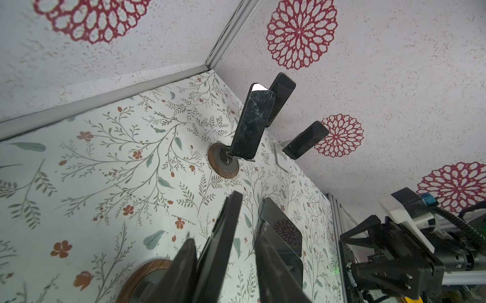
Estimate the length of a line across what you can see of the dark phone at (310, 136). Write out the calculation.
Real span ≈ 14.5 cm
Edges: (288, 155), (323, 126)
Apparent span = √((323 - 288)² + (155 - 126)²) = 45 px
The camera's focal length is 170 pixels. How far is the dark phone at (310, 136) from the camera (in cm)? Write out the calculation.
Distance from the camera = focal length · real span / apparent span = 170 · 14.5 / 45 = 54.8 cm
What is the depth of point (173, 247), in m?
0.261
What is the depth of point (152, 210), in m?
0.268
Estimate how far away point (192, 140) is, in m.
0.396
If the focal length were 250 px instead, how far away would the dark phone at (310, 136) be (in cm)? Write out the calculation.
Distance from the camera = focal length · real span / apparent span = 250 · 14.5 / 45 = 80.6 cm
